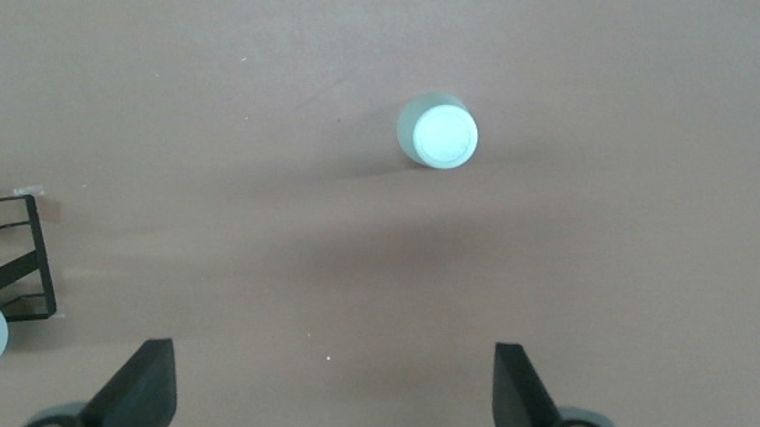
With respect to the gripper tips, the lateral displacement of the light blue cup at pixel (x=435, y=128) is 6 centimetres to the right.
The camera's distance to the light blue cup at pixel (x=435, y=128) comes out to 45 centimetres.
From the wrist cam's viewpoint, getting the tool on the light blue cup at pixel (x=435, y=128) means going up.
